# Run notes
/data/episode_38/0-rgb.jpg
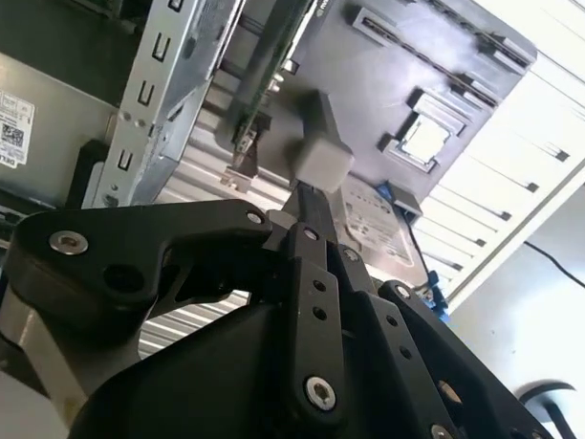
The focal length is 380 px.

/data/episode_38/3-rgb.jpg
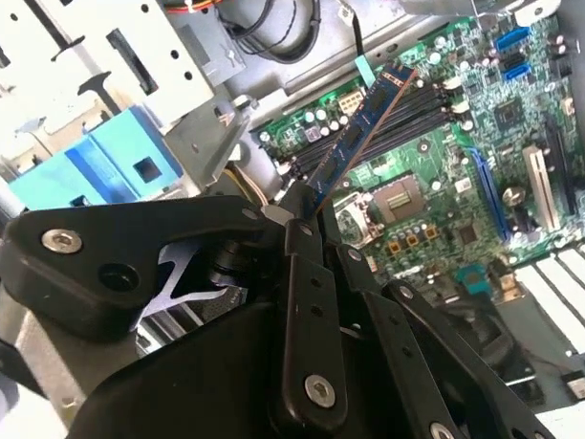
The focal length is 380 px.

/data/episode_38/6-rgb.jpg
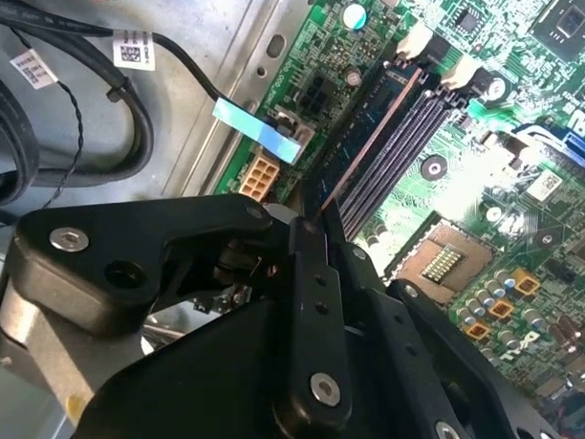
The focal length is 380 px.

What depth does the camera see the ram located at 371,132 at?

Around 132 millimeters

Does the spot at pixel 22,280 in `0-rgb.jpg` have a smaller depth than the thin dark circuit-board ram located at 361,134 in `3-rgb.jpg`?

Yes

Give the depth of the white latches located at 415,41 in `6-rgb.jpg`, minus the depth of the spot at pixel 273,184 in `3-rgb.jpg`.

-233 millimeters

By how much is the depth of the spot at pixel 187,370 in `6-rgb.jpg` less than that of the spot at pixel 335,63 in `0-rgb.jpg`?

254 millimeters

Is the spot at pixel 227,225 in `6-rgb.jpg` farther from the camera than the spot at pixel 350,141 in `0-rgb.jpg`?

No

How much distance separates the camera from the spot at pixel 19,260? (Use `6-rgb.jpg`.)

Around 64 millimeters

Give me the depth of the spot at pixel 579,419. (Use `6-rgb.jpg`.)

Around 212 millimeters

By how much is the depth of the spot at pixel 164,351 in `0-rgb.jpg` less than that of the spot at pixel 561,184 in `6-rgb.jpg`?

107 millimeters

